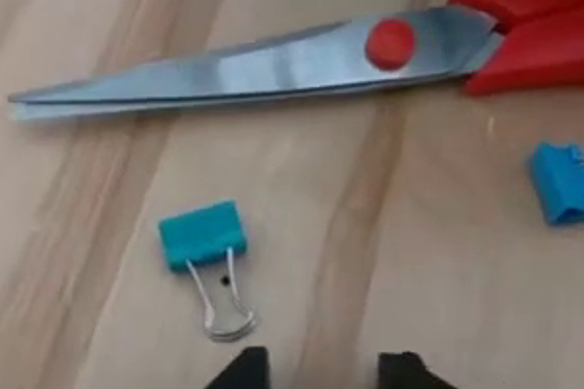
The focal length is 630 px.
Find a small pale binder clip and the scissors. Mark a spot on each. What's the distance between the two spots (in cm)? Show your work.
Small pale binder clip: at (202, 235), depth ≈ 11.4 cm
Scissors: at (540, 26), depth ≈ 12.3 cm
Gap in the image plane ≈ 7.8 cm
Depth gap = 12.3 - 11.4 = 0.9 cm
Straight-line distance = √(gap in the image plane² + depth gap²) = √(7.8² + 0.9²) = 7.9 cm
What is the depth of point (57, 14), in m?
0.141
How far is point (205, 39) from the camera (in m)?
0.135
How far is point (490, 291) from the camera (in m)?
0.113
